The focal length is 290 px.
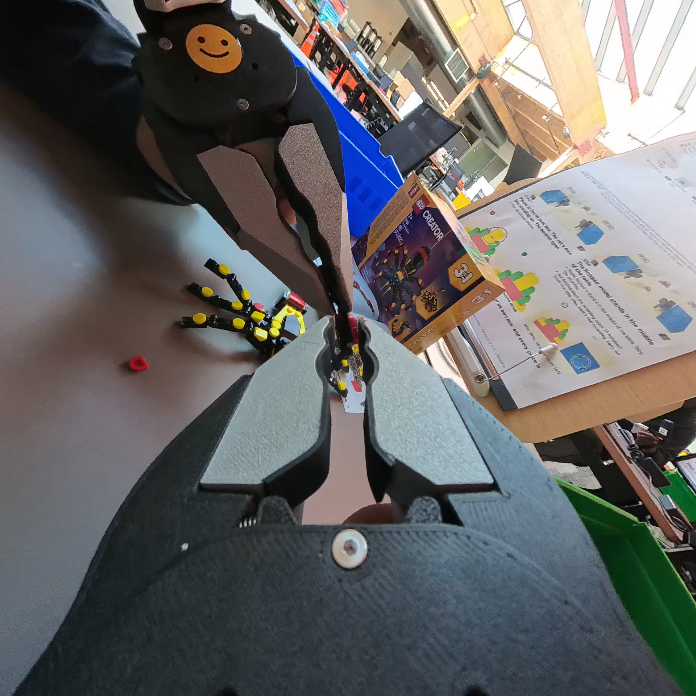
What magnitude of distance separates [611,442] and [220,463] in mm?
1701

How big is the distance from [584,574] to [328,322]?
0.336ft

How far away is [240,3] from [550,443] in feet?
8.12

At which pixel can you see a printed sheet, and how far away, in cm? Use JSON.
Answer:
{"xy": [583, 282], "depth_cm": 34.5}

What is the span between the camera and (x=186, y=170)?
14.0 cm

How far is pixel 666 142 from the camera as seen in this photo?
0.42 m

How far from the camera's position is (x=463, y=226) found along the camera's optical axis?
43.5cm

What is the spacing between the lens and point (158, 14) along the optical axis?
0.14 m

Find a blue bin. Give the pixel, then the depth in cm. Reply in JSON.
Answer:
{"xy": [361, 165], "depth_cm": 41.7}

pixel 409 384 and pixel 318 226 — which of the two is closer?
pixel 409 384

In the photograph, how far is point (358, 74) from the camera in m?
3.86

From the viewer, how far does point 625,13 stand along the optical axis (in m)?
4.08

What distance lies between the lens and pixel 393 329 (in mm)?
364

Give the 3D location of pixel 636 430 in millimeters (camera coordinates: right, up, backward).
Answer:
(1515, -431, -1534)

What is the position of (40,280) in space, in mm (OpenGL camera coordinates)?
(-166, 37, -158)

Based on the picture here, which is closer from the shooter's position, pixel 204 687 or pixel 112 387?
pixel 204 687

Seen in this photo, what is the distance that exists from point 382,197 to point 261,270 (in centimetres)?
26.9

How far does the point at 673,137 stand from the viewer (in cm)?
41.4
